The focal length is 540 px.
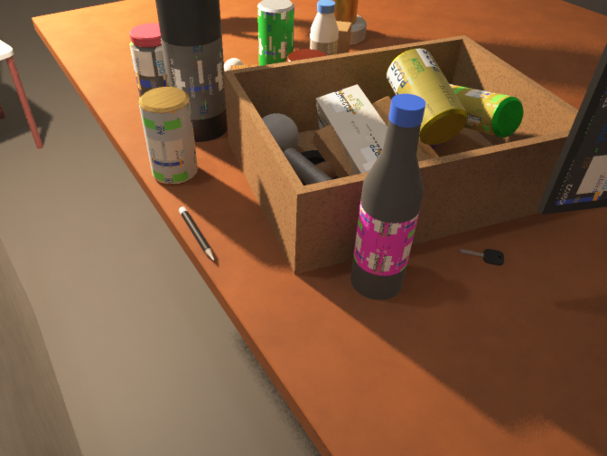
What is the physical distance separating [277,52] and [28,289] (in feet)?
4.20

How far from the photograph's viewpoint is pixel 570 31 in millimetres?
1212

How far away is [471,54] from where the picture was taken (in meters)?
0.85

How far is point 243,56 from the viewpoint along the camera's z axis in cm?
107.9

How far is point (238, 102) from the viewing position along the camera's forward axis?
718 mm

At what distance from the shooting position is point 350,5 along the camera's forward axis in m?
1.09

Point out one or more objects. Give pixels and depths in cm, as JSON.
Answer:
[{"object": "bottle", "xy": [390, 204], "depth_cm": 51.9}, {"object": "can", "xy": [490, 111], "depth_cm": 70.0}, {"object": "key", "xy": [487, 256], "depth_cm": 66.5}]

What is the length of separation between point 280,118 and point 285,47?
0.28 meters

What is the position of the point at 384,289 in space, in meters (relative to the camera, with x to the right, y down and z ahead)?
(0.089, 0.069, 0.599)

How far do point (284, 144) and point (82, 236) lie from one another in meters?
1.44

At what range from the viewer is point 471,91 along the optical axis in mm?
743

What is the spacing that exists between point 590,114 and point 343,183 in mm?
231

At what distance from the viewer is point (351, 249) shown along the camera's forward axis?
25.32 inches

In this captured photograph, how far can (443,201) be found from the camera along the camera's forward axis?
0.65m

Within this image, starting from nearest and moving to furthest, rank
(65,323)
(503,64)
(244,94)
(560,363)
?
(560,363) < (244,94) < (503,64) < (65,323)

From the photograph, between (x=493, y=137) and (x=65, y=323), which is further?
(x=65, y=323)

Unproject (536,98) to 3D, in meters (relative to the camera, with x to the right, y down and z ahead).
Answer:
(0.317, -0.176, 0.747)
